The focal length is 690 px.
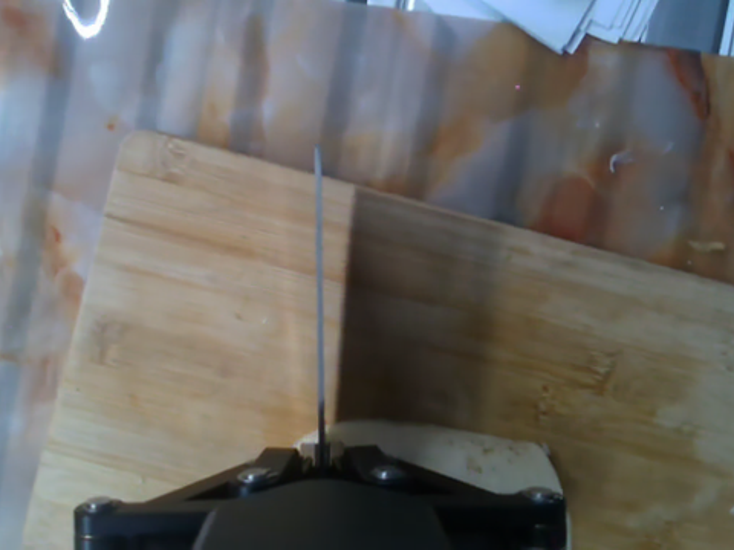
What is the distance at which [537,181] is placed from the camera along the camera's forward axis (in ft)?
0.992

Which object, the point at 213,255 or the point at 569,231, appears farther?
the point at 569,231

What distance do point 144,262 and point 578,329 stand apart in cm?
18.1

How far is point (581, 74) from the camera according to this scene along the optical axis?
0.302m

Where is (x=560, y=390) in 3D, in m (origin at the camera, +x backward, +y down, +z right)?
(-0.290, 0.048, 0.080)

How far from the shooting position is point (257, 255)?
0.925 ft

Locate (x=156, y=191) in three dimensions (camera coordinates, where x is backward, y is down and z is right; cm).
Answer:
(-27.8, -3.4, -8.6)

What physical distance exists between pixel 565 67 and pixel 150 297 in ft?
0.658

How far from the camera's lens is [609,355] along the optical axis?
0.952 feet

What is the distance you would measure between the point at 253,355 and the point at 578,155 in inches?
6.43

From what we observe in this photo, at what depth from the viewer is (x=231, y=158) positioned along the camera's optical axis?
0.919 ft

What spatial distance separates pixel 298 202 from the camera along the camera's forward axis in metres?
0.282

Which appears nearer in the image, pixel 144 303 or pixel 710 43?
pixel 144 303

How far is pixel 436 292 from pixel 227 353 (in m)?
0.090

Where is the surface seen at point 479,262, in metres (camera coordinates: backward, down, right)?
(-0.287, -0.005, 0.046)

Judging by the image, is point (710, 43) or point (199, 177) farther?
point (710, 43)

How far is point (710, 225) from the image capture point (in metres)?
0.307

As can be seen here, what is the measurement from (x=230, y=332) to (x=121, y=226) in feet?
0.203

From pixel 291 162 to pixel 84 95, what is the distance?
0.304ft

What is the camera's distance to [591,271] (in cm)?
28.9

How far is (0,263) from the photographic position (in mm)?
292
